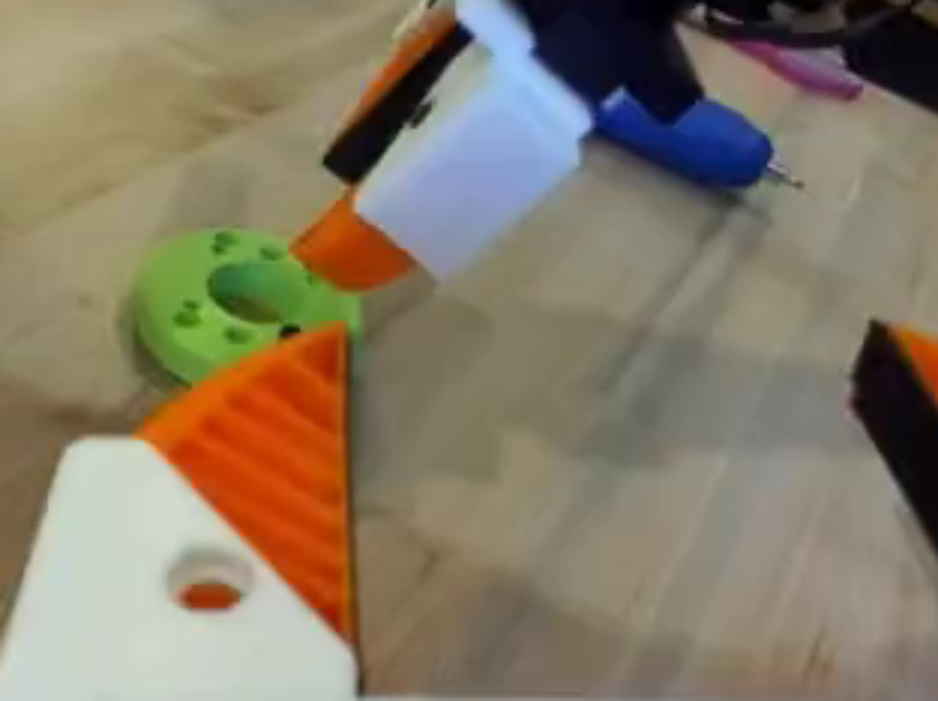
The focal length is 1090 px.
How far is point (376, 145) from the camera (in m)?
0.365
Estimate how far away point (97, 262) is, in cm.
44.5
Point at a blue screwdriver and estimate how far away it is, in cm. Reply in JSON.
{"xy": [714, 148], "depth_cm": 63.1}
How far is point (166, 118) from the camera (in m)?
0.551
